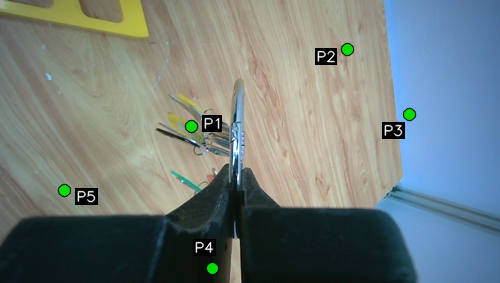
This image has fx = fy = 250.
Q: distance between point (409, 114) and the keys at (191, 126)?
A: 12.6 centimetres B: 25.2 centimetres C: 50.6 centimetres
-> C
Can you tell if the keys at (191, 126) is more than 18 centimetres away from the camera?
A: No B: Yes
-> B
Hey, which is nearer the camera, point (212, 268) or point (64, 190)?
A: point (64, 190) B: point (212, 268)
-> B
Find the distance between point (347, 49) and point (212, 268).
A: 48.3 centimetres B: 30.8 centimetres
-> A
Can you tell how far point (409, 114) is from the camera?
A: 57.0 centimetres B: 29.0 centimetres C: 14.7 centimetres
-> A
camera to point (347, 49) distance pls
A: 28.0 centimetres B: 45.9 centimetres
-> B
